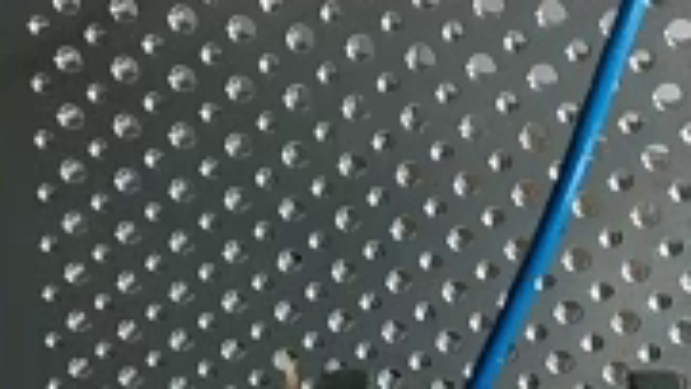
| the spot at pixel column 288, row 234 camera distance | 16.1 inches |
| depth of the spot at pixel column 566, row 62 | 14.2 inches |
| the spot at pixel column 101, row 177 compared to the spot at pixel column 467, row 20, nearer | the spot at pixel column 467, row 20 |
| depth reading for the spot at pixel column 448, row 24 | 14.5 inches |
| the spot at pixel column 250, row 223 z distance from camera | 16.2 inches |
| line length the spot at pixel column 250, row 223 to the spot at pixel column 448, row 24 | 4.0 inches |
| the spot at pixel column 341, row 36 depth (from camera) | 14.9 inches |
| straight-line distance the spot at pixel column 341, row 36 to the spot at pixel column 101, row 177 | 4.1 inches |
